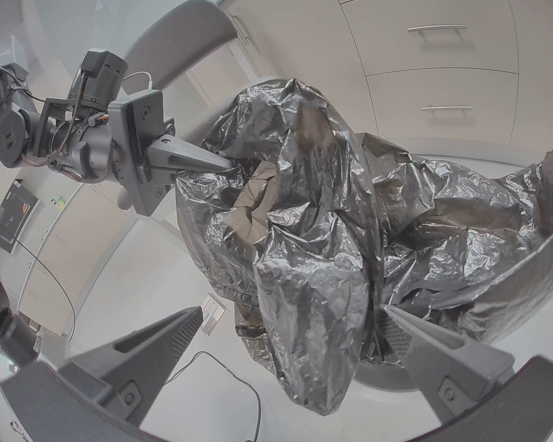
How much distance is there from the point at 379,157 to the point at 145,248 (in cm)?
159.2

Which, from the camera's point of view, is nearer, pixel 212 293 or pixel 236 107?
pixel 236 107

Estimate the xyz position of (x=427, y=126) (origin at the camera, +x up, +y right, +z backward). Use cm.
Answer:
(29.7, 47.0, -41.9)

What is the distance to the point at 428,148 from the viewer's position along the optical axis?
0.51 m

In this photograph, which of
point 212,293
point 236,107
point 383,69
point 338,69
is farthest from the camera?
point 212,293

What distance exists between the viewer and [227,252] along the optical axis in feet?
0.39

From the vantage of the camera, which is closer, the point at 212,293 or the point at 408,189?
the point at 408,189

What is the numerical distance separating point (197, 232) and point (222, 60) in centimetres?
83.8

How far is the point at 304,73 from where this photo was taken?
19.86 inches

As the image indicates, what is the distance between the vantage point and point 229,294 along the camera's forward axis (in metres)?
0.15

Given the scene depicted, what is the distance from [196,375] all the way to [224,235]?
2.014 feet

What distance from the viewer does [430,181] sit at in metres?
0.11

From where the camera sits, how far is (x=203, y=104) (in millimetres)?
846

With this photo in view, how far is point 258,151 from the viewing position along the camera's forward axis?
0.12 meters

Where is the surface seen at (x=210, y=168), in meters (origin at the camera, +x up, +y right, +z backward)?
(0.041, -0.052, -0.134)

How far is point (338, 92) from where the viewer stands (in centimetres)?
50.5

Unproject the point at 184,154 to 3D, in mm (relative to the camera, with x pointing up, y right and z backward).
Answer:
(50, -70, -125)

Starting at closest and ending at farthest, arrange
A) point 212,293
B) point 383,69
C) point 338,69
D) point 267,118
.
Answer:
point 267,118
point 383,69
point 338,69
point 212,293

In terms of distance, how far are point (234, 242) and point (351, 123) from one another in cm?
66.0

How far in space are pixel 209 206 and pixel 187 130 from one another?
18.3 cm

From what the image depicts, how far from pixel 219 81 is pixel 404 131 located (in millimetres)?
802

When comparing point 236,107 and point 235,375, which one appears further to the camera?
point 235,375

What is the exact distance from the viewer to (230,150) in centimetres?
13.7
